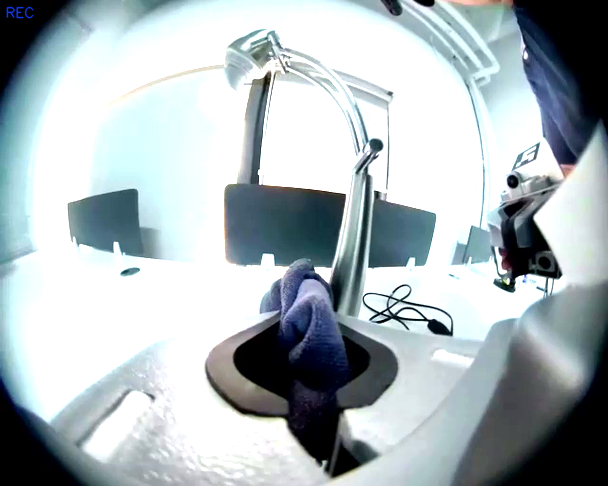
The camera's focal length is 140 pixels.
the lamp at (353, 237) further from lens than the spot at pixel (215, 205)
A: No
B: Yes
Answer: A
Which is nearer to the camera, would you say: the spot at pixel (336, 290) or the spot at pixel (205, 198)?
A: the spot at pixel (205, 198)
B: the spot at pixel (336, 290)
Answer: B
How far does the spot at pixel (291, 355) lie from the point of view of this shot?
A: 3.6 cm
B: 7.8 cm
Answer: B
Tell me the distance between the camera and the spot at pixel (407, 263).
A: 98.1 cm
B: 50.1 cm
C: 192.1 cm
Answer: B
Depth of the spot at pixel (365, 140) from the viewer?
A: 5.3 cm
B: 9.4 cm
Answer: B
